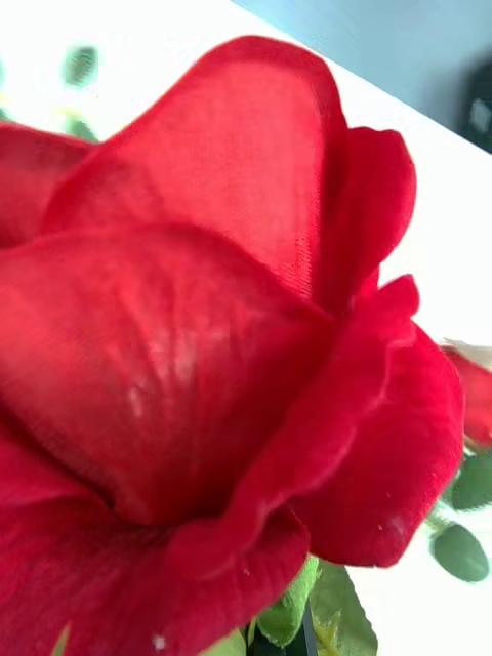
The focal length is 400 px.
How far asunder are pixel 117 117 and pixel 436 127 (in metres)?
0.289

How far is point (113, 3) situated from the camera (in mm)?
236

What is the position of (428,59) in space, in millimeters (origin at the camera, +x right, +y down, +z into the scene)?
(682, -977, 1443)

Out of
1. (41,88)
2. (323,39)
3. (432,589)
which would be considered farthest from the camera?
(323,39)

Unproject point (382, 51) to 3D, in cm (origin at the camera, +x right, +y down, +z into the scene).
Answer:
(48.0, -93.9, 134.6)

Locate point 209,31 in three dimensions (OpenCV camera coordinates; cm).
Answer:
(-2.1, -19.7, 26.3)

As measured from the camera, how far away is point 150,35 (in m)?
0.246

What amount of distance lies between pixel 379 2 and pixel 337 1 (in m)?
0.187

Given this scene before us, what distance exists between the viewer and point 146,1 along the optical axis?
24.4 centimetres

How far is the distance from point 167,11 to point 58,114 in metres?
0.102

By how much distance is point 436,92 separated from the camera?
1.461m

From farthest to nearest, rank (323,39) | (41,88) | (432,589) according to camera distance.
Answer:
(323,39) → (432,589) → (41,88)

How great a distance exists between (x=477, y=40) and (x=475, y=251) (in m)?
1.709

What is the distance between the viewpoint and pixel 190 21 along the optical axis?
257 mm

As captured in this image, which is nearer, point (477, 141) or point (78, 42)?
point (78, 42)

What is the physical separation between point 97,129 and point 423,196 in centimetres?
27.5

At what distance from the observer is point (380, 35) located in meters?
1.342

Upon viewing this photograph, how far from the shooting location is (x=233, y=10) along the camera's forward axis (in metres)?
0.271

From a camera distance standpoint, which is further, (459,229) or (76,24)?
(459,229)

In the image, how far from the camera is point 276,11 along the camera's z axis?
45.86 inches

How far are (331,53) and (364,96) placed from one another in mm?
1164

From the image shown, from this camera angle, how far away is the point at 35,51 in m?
0.217

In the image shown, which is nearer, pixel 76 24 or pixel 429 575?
pixel 76 24
